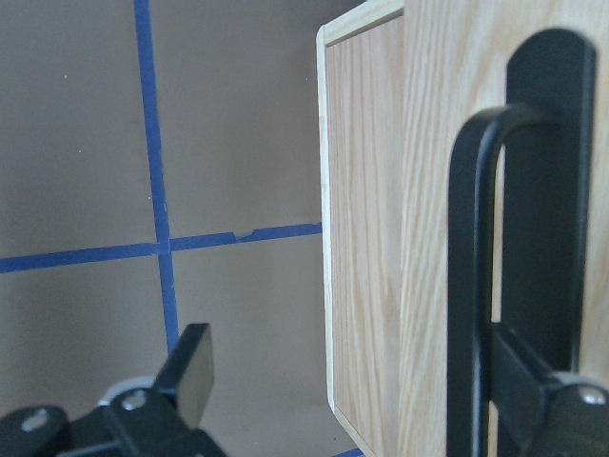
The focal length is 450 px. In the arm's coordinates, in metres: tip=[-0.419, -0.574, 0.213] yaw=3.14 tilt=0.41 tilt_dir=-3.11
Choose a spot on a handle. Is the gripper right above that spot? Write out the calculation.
Handle: at (466, 285)
Where the gripper would land: (224, 230)
Offset right in the picture: about 0.025 m
Offset up in the picture: about 0.025 m, ignoring height (the point only appears below the landing spot because of the viewpoint)
Picture right, in the arm's axes = (cos(yaw), sin(yaw)) = (cos(3.14), sin(3.14)) = (-1.000, 0.002)
Picture up, in the arm's axes = (-sin(yaw), cos(yaw)) = (-0.002, -1.000)
Move = offset right * picture right + offset up * picture up = 0.025 * (-1.000, 0.002) + 0.025 * (-0.002, -1.000) = (-0.025, -0.025) m
New position = tip + move = (-0.419, -0.574) + (-0.025, -0.025) = (-0.444, -0.599) m
Distance to move = sqrt((-0.025)^2 + (-0.025)^2) = 0.035 m
Lined up (within 0.02 m)? 0.035 >= 0.02, so no
